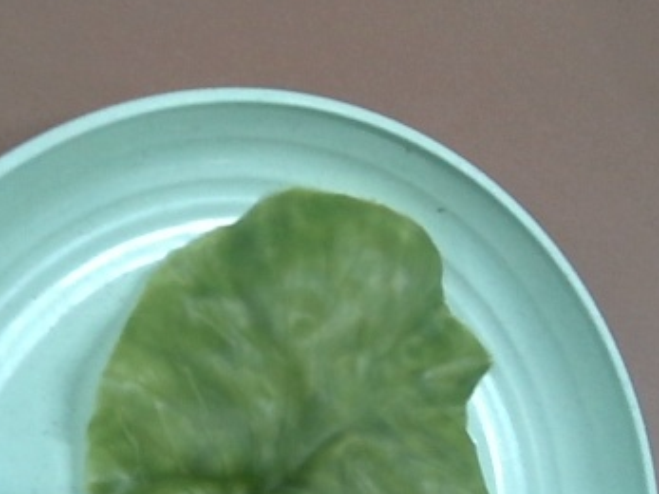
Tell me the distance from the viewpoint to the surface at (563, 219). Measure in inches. 9.3 inches.
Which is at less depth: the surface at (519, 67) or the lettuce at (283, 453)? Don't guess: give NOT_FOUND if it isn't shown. That would be the lettuce at (283, 453).
